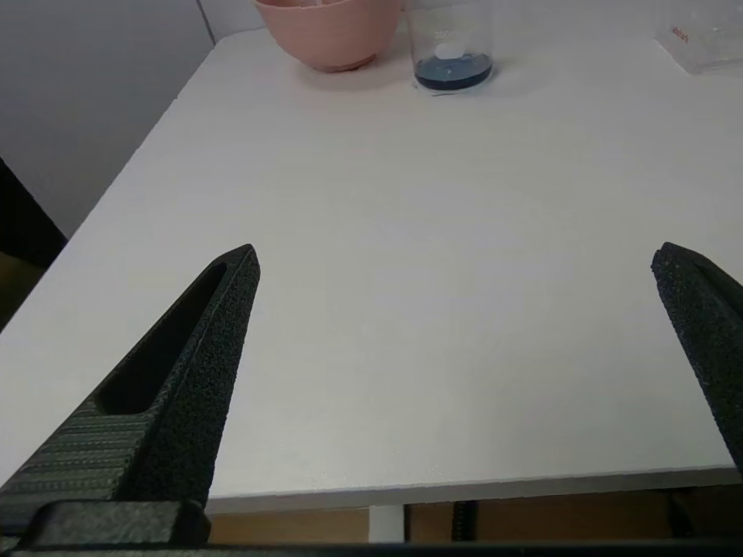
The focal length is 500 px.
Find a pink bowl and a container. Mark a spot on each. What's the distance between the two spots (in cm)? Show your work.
Pink bowl: at (337, 33), depth: about 46.1 cm
Container: at (450, 25), depth: about 43.4 cm
Difference across the image: about 10.4 cm
Depth difference = 46.1 - 43.4 = 2.7 cm
Distance = sqrt(difference across the image^2 + depth difference^2) = sqrt(10.4^2 + 2.7^2) = 10.7 cm
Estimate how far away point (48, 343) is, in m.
0.286
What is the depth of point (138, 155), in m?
0.431
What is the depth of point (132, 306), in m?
0.300
